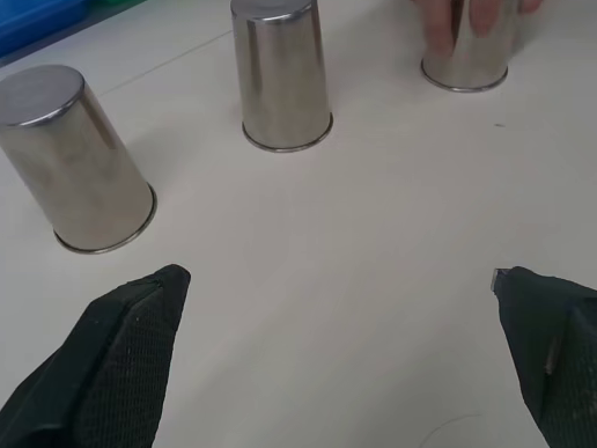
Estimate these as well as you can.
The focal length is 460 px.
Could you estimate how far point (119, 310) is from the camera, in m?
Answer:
about 0.072m
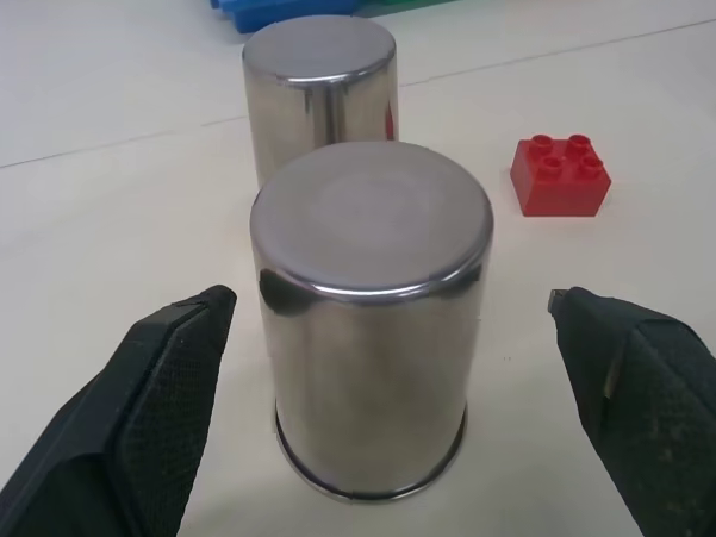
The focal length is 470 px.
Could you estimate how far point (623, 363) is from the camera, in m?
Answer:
about 0.073m
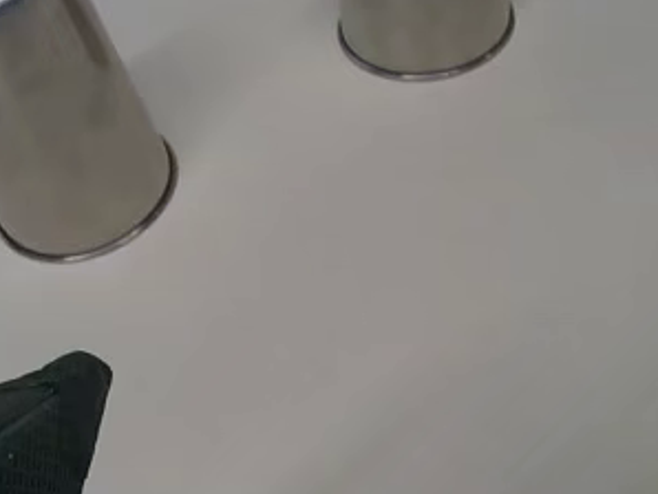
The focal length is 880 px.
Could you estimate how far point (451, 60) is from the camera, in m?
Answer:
about 0.271m
